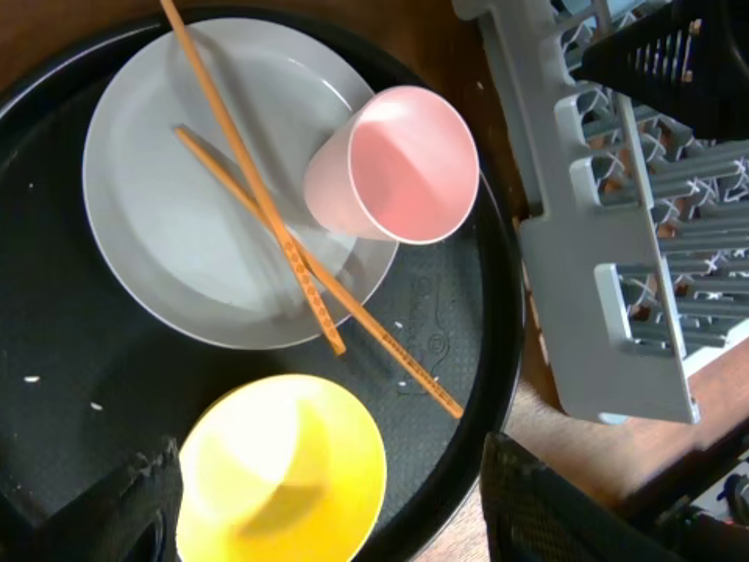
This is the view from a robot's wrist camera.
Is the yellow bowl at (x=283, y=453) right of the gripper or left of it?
left
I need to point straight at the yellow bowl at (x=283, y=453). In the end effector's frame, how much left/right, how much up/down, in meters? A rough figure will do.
0.03 left, then 0.16 down
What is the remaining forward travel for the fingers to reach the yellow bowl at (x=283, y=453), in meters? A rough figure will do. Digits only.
0.16
